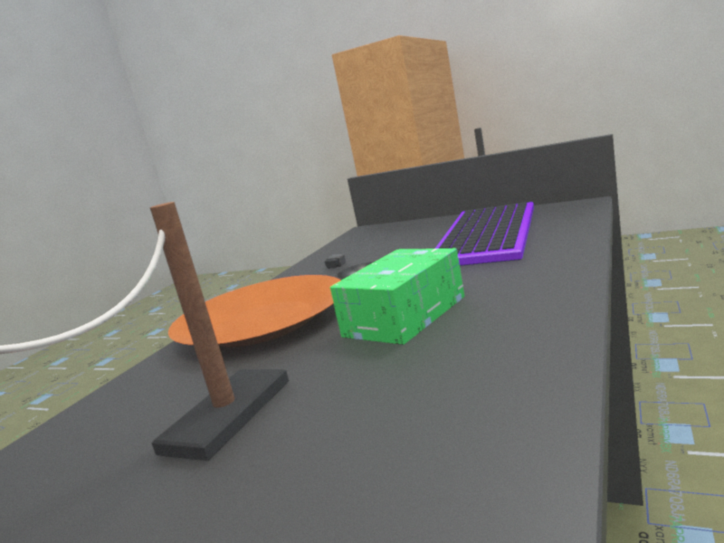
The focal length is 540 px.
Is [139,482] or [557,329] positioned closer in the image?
[139,482]

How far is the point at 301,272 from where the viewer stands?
896mm

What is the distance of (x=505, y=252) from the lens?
721 millimetres

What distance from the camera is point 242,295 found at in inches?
30.38

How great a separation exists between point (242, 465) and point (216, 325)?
13.26 inches

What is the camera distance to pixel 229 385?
46.2cm

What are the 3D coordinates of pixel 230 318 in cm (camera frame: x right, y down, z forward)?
(-17.7, 6.2, 72.8)

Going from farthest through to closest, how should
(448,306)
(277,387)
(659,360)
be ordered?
(659,360)
(448,306)
(277,387)

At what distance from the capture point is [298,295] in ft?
2.454

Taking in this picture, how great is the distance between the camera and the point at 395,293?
52.6cm

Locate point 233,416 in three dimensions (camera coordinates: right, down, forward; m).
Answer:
(-0.104, 0.117, 0.439)

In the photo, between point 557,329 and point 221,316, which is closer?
point 557,329

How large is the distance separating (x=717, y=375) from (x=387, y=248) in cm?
122.1

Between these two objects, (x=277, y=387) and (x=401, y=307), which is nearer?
(x=277, y=387)

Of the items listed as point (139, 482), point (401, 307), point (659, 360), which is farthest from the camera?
point (659, 360)

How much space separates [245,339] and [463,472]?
0.315 metres

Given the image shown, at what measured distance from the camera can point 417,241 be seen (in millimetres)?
937

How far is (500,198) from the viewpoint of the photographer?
1.075 meters

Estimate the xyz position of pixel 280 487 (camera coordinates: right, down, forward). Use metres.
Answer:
(-0.055, 0.144, 0.362)

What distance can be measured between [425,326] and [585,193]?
1.963 feet

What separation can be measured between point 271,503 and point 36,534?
167 mm

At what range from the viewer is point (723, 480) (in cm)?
119.3

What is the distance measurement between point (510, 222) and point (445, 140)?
1.952 m
